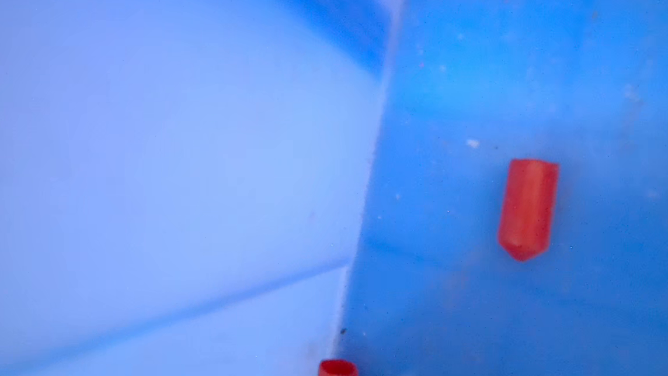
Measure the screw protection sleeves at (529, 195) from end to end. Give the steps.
True span ≈ 2.2 cm
Opposite edges: (519, 261), (536, 159)
Apparent span = √((536 − 519)² + (261 − 159)²) = 103 px
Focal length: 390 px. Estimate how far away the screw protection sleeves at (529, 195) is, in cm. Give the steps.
Distance from the camera = focal length × true span ÷ apparent span = 390 × 2.2 ÷ 103 = 8.3 cm
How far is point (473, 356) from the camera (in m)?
0.099
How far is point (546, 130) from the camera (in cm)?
8.9
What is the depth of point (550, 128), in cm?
8.9
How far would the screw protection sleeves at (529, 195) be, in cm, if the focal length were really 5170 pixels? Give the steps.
Distance from the camera = focal length × true span ÷ apparent span = 5170 × 2.2 ÷ 103 = 110.4 cm
